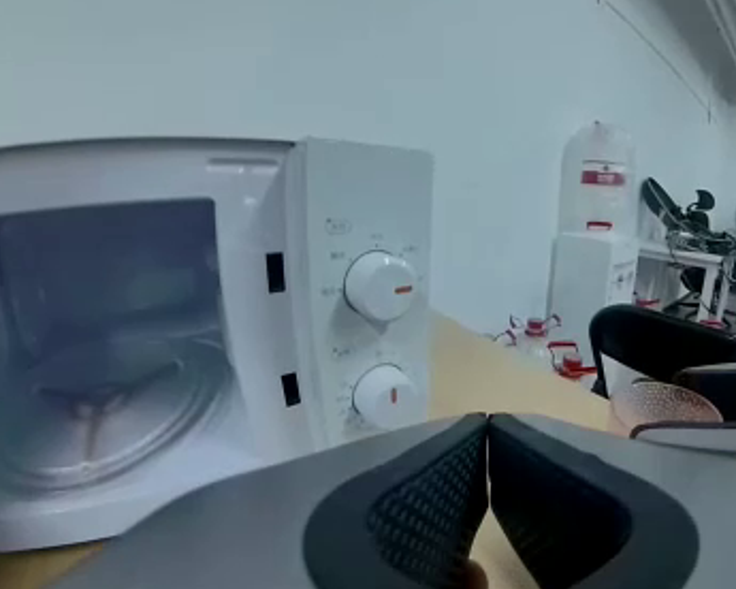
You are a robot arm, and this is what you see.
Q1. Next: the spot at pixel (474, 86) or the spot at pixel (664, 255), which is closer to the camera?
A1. spot at pixel (474, 86)

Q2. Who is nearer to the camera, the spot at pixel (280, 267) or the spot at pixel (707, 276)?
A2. spot at pixel (280, 267)

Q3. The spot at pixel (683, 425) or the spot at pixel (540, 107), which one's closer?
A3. spot at pixel (683, 425)

